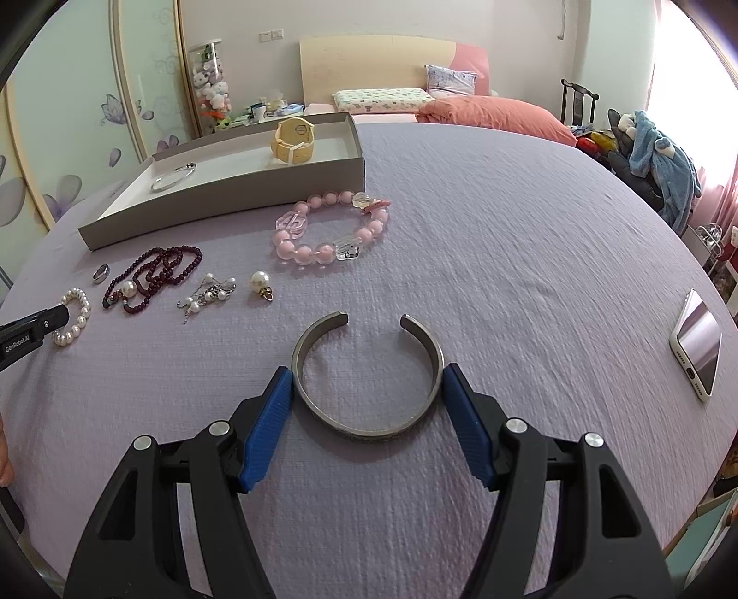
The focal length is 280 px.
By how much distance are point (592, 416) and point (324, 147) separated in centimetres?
36.5

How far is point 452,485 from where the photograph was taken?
92mm

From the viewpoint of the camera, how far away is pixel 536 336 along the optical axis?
0.447 feet

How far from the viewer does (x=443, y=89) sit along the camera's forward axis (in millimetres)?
1634

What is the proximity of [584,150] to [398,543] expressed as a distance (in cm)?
237.3

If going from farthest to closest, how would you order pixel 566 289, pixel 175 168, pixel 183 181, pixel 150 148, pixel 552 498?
pixel 150 148 → pixel 175 168 → pixel 183 181 → pixel 566 289 → pixel 552 498

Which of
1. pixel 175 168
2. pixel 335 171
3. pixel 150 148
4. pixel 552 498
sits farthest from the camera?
pixel 150 148

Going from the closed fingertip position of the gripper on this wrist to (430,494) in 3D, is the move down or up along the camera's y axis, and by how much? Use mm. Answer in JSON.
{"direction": "down", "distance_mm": 39}

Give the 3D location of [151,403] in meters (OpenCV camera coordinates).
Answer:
(-0.115, 0.055, 0.110)

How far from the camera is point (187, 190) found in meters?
0.190

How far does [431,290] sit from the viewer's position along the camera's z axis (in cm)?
15.8

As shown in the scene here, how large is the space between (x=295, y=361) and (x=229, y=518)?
0.084 m

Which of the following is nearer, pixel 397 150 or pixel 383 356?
pixel 383 356

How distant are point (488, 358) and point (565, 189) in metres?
0.275

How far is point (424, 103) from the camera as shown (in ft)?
4.855

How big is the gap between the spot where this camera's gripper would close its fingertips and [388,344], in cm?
1.8

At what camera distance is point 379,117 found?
144.0 centimetres

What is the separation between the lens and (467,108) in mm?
944

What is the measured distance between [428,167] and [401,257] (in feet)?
0.510

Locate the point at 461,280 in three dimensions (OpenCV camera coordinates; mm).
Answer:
(55, -11, 164)

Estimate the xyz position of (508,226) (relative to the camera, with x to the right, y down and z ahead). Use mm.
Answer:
(111, -59, 203)

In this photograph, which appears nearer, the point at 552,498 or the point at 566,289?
the point at 552,498

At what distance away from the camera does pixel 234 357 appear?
5.16 inches

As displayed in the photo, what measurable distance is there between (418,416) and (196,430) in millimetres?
100

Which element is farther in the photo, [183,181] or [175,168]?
[175,168]

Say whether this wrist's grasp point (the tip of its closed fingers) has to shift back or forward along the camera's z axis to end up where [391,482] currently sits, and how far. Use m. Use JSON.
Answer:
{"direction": "back", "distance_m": 0.035}

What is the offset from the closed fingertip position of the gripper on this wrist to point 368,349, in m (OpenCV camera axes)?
(-0.001, -0.012, 0.005)
